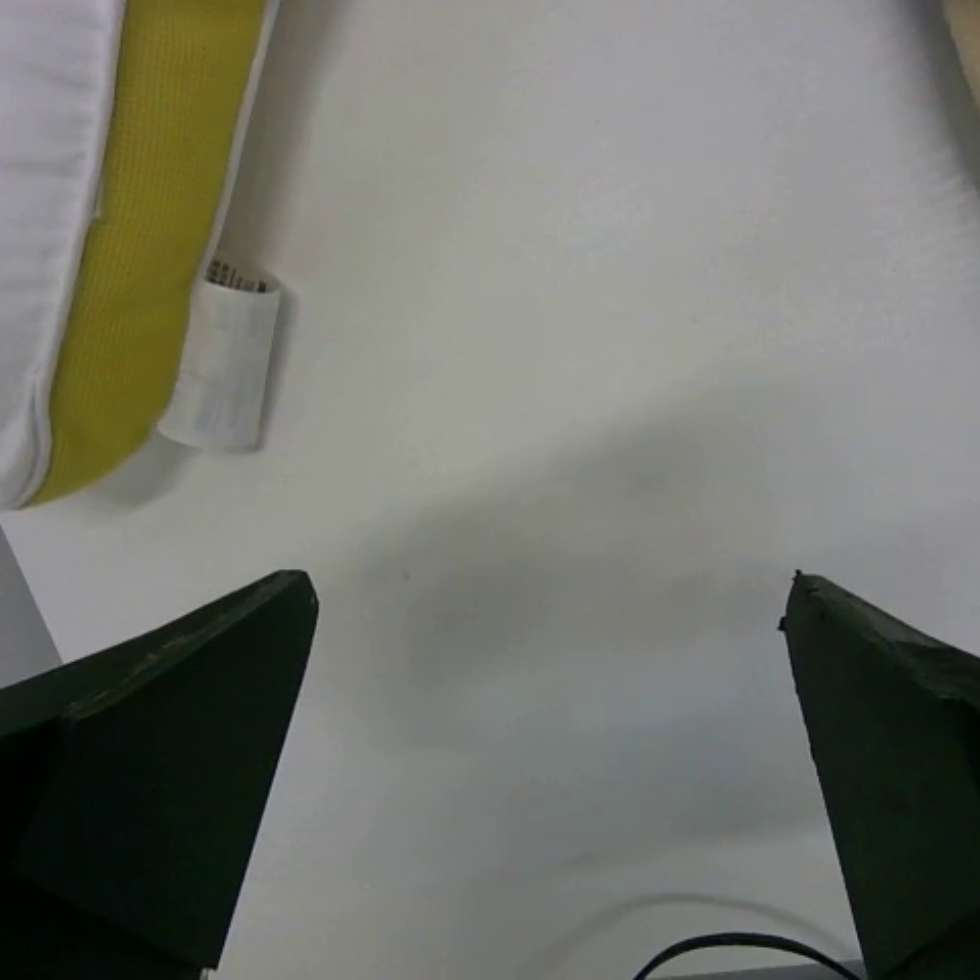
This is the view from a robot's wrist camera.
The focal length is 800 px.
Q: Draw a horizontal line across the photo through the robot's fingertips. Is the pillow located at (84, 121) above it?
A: yes
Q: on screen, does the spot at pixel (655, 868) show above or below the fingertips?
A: below
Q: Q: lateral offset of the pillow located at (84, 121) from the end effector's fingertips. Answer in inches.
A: left: 4.1
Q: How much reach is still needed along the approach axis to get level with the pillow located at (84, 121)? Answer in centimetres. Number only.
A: 9.5
